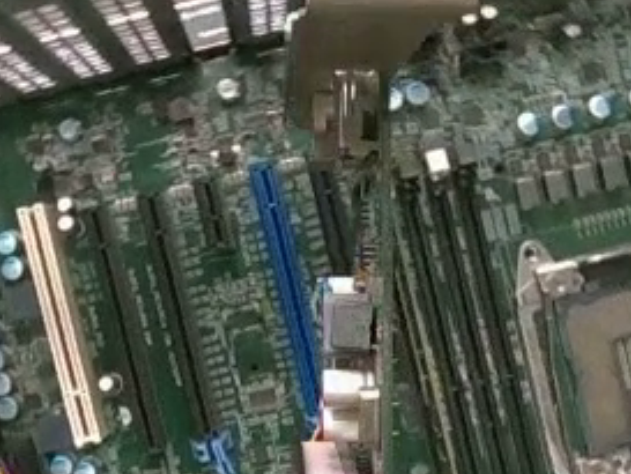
- I'd like to know which is nearer the camera: the point seen at [345, 419] or the surface at [49, 123].
= point seen at [345, 419]
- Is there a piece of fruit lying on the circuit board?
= No, there is no fruit on the circuit board.
- What is the distance between the camera and the surface at [558, 267], in m? Leave out the unit.
= 0.332
- Not the pixel distance, the real one: how far is the surface at [181, 248] from the point seen at [345, 419], in m? Leave out the unit.
= 0.189
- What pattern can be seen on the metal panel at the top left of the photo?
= It has groups of bright slots or openings separated by darker bars.
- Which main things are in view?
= Circuit board, expansion slots, capacitors, processor socket, metal bracket
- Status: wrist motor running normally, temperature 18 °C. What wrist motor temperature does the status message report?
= 18 °C
